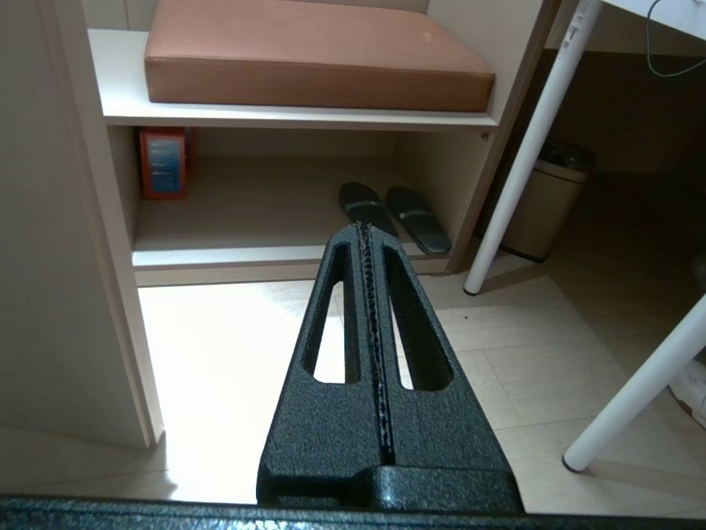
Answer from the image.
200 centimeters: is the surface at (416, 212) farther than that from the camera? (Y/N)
N

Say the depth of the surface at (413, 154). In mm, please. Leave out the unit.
1397

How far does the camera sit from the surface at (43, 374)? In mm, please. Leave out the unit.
669

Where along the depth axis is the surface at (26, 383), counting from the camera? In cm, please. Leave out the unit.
68.4

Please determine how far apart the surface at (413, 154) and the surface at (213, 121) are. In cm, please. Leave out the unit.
69.4

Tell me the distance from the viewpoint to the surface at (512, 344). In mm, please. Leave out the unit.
1127

